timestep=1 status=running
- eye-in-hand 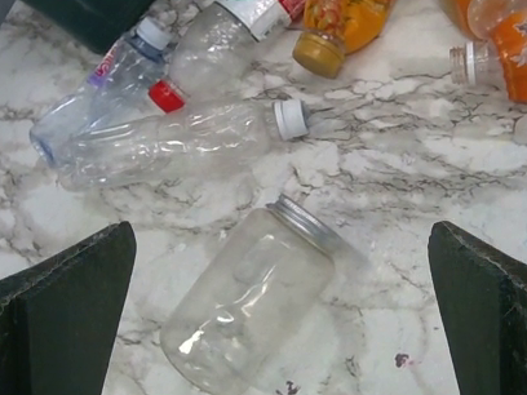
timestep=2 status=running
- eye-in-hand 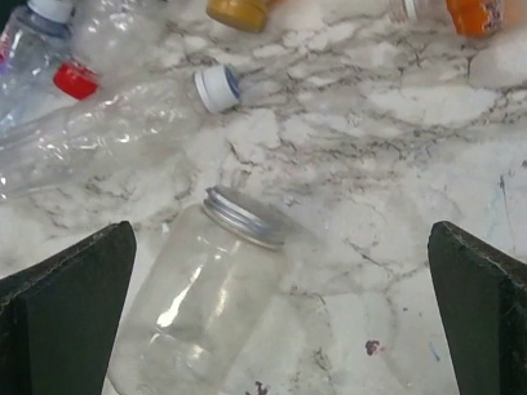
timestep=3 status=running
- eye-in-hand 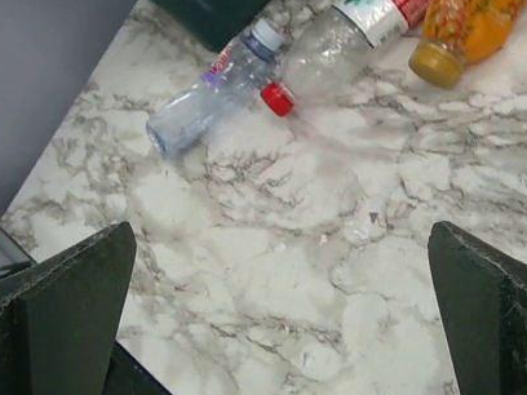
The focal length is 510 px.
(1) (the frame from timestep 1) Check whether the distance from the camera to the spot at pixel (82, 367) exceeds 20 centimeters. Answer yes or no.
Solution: No.
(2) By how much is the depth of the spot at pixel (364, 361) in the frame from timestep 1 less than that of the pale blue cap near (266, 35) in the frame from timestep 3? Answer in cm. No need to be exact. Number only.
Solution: 16
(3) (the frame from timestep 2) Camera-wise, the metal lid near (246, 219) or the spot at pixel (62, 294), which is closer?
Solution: spot at pixel (62, 294)
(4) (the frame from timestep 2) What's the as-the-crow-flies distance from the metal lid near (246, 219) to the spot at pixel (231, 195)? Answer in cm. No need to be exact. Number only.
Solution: 8
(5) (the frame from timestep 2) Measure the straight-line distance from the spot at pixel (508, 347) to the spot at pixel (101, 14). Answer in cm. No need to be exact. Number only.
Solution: 36
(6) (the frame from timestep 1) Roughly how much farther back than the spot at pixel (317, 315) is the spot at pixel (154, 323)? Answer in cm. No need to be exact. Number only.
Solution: 6
